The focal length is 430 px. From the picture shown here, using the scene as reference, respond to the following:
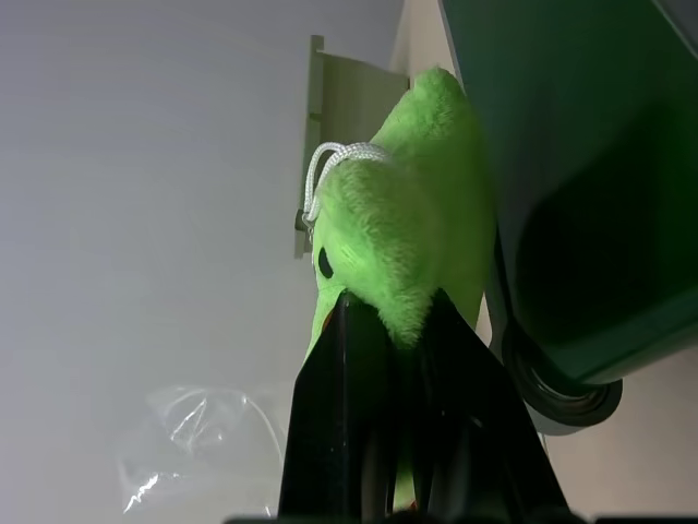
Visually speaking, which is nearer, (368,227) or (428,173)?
(368,227)

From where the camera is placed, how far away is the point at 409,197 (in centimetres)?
7.7

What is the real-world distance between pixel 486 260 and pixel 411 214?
1.79 inches

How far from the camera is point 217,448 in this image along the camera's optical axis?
360 millimetres

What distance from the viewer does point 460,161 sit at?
10.4 centimetres

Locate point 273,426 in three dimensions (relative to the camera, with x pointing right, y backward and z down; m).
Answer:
(-0.063, -0.360, 0.137)

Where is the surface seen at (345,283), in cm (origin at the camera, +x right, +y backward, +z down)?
(-0.1, -7.7, 0.4)

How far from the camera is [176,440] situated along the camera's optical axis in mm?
361

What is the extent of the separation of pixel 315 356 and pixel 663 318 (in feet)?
0.227

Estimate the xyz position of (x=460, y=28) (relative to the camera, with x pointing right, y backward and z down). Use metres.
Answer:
(0.060, -0.226, -0.125)

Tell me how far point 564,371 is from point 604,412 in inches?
0.70

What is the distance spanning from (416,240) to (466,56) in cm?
18.2

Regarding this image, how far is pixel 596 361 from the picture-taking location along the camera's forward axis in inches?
4.05

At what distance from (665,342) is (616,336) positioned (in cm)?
1.1

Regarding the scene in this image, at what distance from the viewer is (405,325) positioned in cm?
6.8

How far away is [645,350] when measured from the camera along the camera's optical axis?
8.9 centimetres

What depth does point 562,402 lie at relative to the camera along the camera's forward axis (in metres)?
0.120

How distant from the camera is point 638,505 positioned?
0.549 ft
